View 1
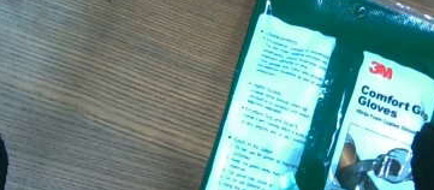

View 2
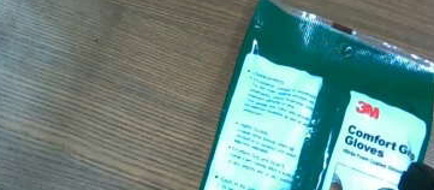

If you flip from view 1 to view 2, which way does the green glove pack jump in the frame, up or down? down
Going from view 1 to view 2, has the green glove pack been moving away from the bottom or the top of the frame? the top
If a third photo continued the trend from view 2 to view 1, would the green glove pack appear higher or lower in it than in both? higher
